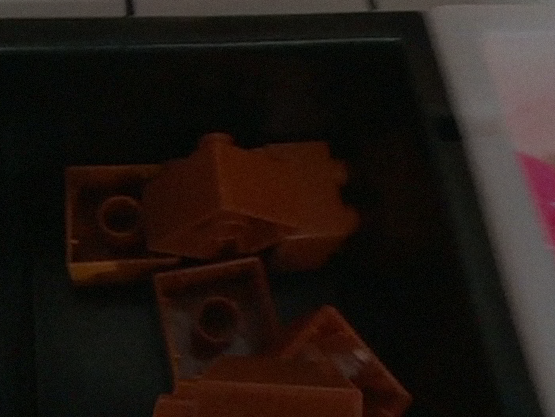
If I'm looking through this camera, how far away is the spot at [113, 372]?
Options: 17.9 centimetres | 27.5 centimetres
17.9 centimetres
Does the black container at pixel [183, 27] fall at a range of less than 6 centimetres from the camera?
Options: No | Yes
No
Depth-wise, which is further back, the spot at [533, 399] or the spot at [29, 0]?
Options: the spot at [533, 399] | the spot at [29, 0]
the spot at [29, 0]
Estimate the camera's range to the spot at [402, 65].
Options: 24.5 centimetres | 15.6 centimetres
15.6 centimetres
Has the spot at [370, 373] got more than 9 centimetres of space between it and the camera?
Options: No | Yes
Yes
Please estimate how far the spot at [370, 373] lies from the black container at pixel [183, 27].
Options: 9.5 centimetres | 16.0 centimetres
9.5 centimetres
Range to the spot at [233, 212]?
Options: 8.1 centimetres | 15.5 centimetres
15.5 centimetres
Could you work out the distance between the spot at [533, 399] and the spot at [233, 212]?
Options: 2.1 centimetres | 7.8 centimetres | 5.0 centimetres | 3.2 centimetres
7.8 centimetres
